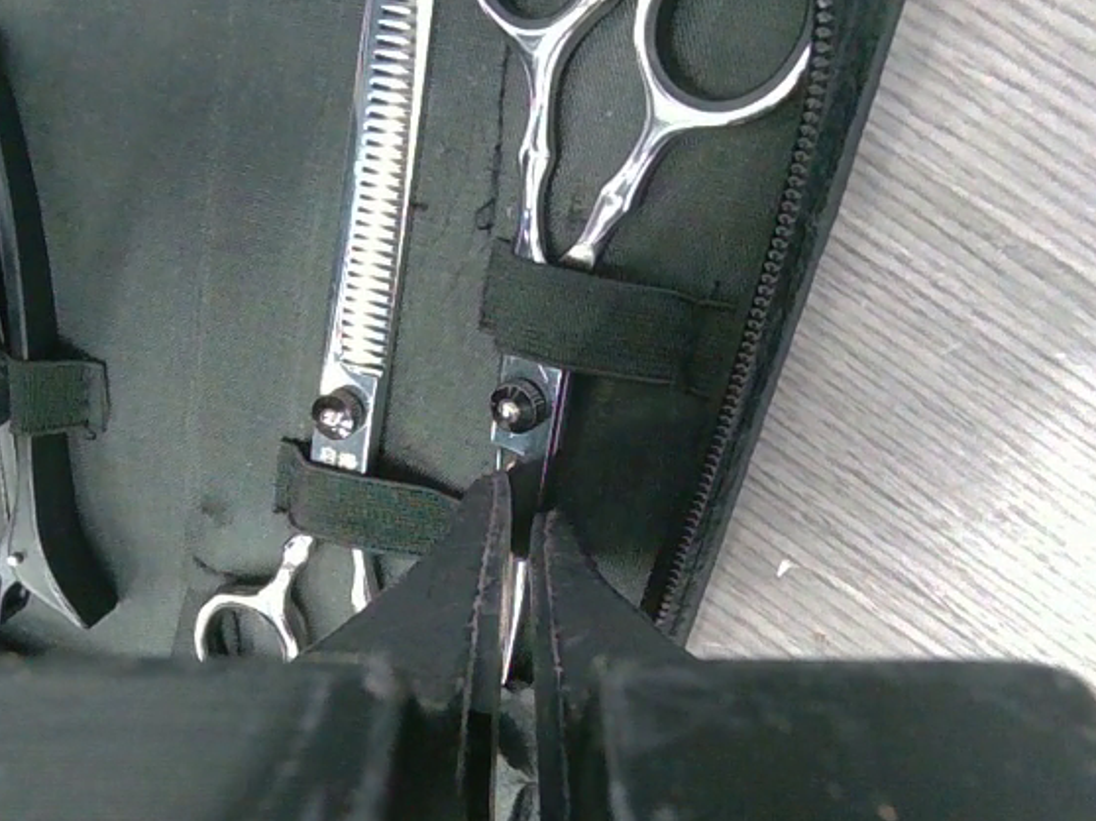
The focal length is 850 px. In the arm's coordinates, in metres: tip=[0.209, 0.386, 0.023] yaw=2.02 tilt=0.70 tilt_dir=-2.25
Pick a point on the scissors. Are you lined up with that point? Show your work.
Scissors: at (527, 399)
Going straight down, the gripper lands at: (539, 511)
Gap right in the image ≈ 0.001 m
Gap up in the image ≈ 0.024 m
Image right, in the arm's axes = (cos(yaw), sin(yaw)) = (cos(2.02), sin(2.02)) = (-0.434, 0.901)
Image up, in the arm's axes = (-sin(yaw), cos(yaw)) = (-0.901, -0.434)
Move = gap right · image right + gap up · image up = 0.001 · (-0.434, 0.901) + 0.024 · (-0.901, -0.434) = (-0.022, -0.010) m
New position = tip + move = (0.209, 0.386) + (-0.022, -0.010) = (0.187, 0.376) m
Length of the move = √((-0.022)² + (-0.010)²) = 0.024 m
Lined up (within 0.02 m)? 0.024 ≥ 0.02, so no
